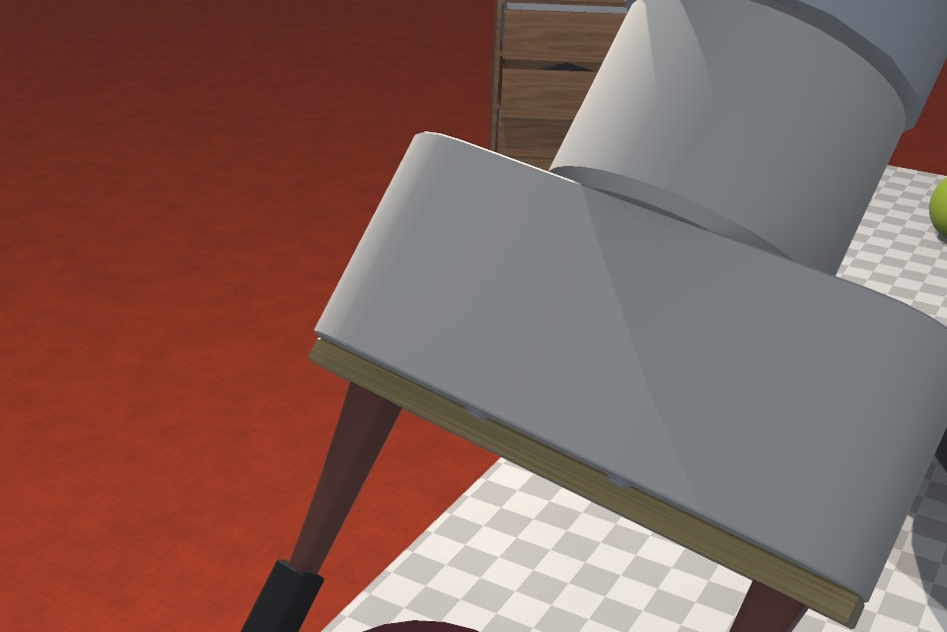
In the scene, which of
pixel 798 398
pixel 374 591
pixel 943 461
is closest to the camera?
pixel 798 398

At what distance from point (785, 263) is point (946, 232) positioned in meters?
0.884

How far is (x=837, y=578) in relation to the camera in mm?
220

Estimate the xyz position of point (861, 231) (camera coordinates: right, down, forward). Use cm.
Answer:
(34.5, -7.5, 107.8)

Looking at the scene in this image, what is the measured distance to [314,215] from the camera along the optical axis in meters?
2.920

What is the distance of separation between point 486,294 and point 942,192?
0.889m

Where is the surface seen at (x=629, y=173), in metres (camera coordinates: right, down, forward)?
(0.031, -0.029, 0.244)

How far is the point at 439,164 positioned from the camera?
0.266 metres

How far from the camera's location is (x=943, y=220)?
3.409 ft

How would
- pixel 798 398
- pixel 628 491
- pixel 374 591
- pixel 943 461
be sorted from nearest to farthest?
pixel 798 398, pixel 628 491, pixel 374 591, pixel 943 461

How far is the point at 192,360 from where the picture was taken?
2.235 m

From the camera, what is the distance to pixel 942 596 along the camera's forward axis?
0.616m

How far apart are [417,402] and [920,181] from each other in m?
1.059

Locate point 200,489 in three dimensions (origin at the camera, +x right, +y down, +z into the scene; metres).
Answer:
(-0.419, 0.266, 1.863)

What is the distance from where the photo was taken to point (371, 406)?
0.916ft

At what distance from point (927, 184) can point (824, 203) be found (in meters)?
1.036

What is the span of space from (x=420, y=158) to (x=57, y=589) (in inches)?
60.15

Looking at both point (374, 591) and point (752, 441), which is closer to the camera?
point (752, 441)

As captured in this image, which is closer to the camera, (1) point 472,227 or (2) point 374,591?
(1) point 472,227

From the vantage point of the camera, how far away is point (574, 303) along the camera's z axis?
246 mm

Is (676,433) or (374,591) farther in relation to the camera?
(374,591)

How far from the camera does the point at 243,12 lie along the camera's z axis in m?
4.937
